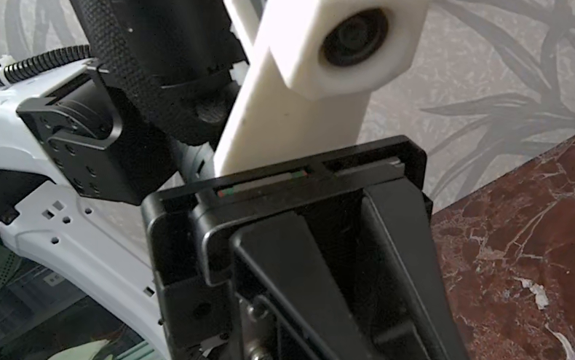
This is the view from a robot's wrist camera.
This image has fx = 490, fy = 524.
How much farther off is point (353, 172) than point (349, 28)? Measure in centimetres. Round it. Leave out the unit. 5
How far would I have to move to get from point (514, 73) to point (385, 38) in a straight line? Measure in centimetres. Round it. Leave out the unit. 62
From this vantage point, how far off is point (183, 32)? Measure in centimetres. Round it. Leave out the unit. 20
